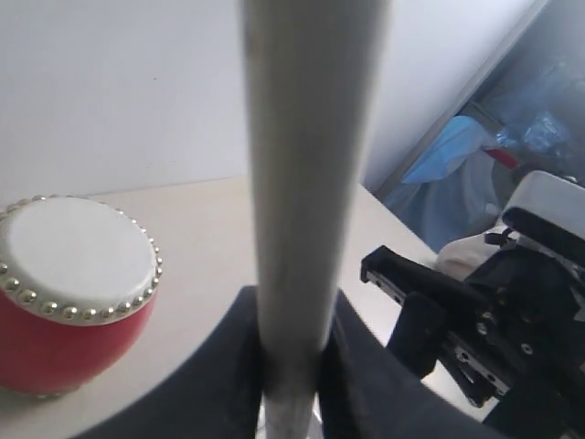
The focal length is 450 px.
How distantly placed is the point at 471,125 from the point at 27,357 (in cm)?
197.5

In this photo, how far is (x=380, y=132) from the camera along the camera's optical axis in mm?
1181

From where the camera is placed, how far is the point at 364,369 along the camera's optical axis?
78 mm

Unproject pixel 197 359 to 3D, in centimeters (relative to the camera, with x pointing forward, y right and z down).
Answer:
(8.0, -1.7, 2.9)

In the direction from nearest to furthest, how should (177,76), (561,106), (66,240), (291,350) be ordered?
(291,350), (66,240), (177,76), (561,106)

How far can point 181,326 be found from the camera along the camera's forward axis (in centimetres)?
46.8

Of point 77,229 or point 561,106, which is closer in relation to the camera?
point 77,229

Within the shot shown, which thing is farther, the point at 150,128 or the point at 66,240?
the point at 150,128

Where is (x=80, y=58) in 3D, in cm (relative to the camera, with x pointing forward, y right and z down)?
(40.8, -18.9, -12.6)

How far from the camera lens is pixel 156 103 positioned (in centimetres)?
51.6

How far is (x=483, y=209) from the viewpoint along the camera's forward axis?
2.001 meters

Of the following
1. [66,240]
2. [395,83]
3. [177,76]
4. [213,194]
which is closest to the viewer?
[66,240]

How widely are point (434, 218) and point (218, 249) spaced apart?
1749 millimetres

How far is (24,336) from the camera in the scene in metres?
0.293

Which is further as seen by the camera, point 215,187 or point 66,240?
point 215,187

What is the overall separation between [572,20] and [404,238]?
318.5 centimetres

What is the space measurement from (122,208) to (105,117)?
0.129m

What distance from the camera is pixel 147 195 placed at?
0.609 meters

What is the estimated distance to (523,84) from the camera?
3.474 metres

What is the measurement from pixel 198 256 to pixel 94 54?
26.3 cm

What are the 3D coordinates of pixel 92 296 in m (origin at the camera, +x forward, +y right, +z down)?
(0.309, -0.135, 0.067)

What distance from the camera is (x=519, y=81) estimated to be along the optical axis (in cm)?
348.1

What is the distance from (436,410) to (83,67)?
0.436 meters
